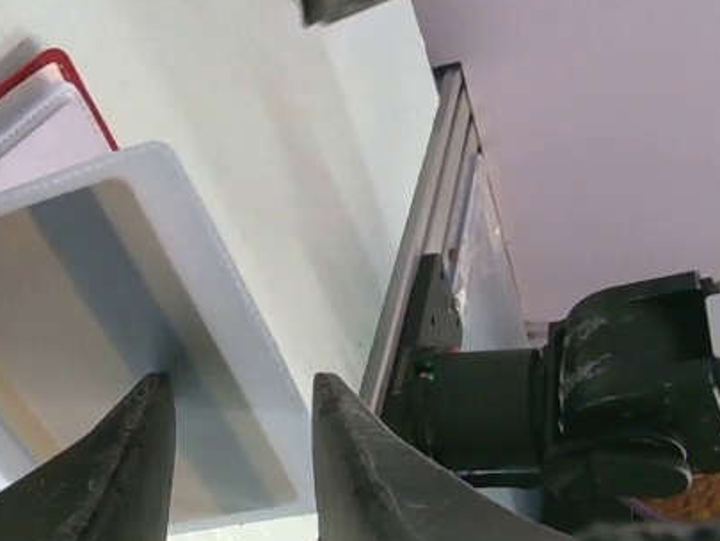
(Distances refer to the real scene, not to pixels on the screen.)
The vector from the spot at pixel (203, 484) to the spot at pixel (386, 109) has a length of 32.8 centimeters.
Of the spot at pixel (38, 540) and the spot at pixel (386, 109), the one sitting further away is the spot at pixel (386, 109).
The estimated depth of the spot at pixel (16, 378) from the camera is 14.3 centimeters.
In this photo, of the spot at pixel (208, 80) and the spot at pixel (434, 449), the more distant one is the spot at pixel (434, 449).
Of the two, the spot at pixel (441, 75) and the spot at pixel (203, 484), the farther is the spot at pixel (441, 75).
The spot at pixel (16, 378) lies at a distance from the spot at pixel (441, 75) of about 52.9 centimeters.
